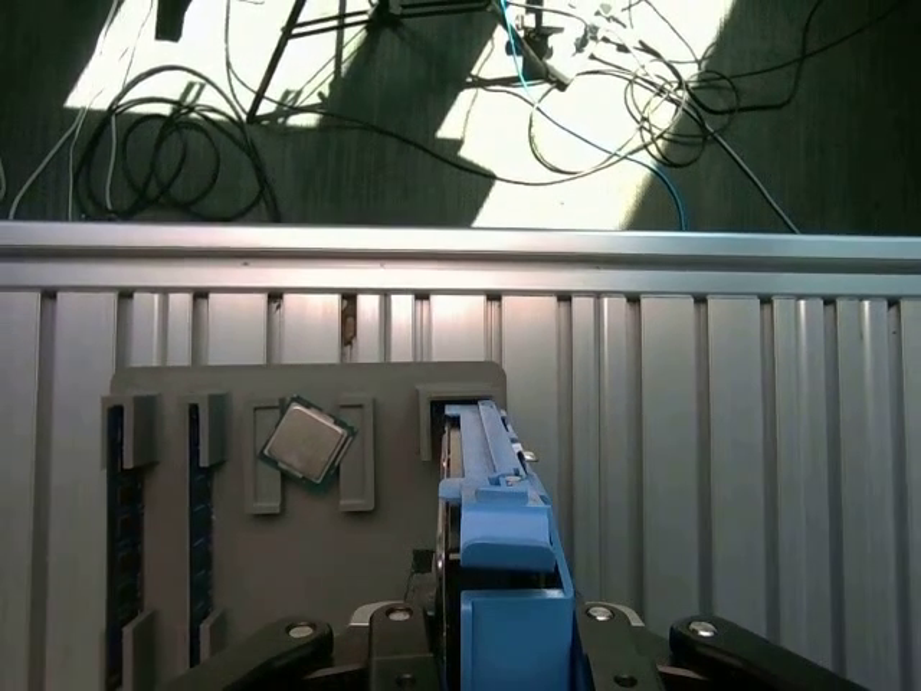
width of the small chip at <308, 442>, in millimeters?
36 mm.
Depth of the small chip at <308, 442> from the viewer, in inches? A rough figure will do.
11 in.
